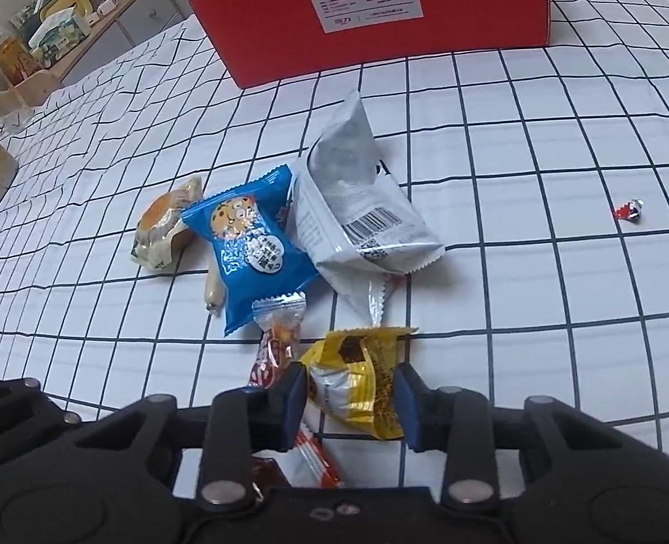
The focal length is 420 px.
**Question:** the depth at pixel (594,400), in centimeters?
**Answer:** 14.8 centimeters

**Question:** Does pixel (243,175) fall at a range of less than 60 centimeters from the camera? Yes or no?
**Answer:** yes

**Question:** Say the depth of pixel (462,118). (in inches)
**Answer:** 10.0 inches

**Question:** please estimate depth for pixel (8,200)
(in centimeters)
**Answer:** 47.3 centimeters

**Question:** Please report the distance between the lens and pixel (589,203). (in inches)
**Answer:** 7.6 inches

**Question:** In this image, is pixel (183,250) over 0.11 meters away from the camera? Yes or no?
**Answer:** yes

